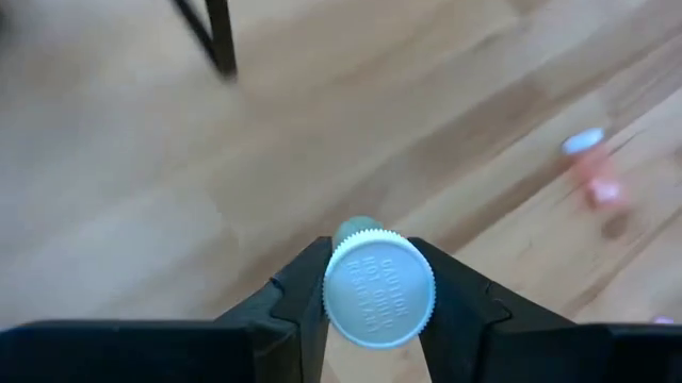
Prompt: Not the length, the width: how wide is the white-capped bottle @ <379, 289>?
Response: To grasp the white-capped bottle @ <379, 289>, the gripper must open about 1.0 inches.

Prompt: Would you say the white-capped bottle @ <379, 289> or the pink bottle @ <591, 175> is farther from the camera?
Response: Ranking the white-capped bottle @ <379, 289> and the pink bottle @ <591, 175> by depth, the farther comes out as the pink bottle.

